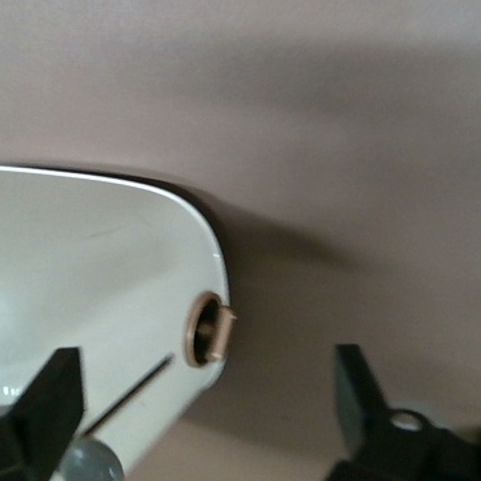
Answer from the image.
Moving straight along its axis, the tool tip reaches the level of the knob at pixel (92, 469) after 11 mm.
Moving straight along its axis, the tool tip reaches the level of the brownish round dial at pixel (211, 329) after 112 mm.
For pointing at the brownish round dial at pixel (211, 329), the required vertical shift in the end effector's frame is down.
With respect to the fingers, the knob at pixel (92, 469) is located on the left.
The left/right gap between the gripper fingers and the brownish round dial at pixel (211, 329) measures 9 mm to the left.
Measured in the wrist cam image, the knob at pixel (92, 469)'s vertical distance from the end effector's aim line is 48 mm down.
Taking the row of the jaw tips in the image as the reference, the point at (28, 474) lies below it.
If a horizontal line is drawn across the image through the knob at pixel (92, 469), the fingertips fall above it.
